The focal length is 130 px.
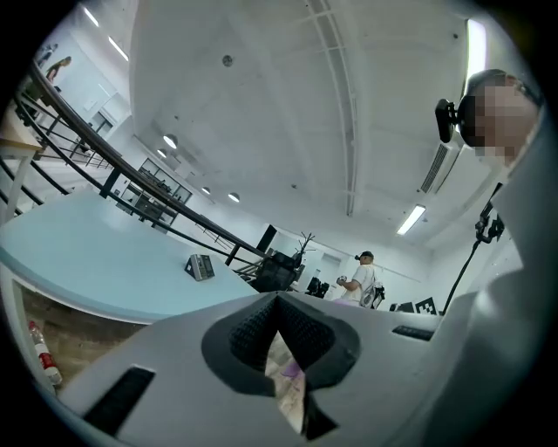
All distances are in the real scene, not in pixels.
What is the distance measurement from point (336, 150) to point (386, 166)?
45.24 inches

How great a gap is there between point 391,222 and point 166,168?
906.6cm

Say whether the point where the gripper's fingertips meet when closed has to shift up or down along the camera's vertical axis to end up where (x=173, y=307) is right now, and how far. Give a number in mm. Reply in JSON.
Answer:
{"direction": "down", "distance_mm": 213}

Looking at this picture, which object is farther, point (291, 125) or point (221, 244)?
point (221, 244)

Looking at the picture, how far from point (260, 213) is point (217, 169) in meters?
2.685

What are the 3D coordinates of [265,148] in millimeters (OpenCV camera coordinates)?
(-388, -2124, 3483)

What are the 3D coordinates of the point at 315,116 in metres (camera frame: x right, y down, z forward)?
(0.706, -2.081, 2.124)

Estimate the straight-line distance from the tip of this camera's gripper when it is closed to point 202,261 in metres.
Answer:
0.698

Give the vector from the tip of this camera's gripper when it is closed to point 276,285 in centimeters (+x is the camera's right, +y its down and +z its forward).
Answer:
(-4.1, 87.2, 172.0)

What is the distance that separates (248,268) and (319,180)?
12.565 feet

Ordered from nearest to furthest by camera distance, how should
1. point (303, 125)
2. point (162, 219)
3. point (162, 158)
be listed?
point (303, 125) → point (162, 158) → point (162, 219)

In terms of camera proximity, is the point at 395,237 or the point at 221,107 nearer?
the point at 221,107

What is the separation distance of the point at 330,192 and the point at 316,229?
1.331 meters

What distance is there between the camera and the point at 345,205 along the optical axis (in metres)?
3.965

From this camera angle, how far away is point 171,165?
461.0 cm

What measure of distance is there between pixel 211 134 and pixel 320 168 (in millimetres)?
3570

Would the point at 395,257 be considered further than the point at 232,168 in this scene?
No

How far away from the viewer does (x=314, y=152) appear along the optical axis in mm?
2940

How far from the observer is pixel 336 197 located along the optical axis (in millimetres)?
4000

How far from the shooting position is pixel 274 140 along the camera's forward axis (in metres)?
3.081

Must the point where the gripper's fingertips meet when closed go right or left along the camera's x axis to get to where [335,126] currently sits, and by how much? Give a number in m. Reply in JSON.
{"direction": "right", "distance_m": 1.079}

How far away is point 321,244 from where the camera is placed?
4305 millimetres

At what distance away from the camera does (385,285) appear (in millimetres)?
3239

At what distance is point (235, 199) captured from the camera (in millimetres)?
4972

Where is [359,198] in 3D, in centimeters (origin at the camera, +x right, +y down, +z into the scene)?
(228.0, -68.9, 337.2)

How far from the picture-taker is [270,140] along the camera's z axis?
3152mm

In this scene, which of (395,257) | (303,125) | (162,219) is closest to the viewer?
(303,125)
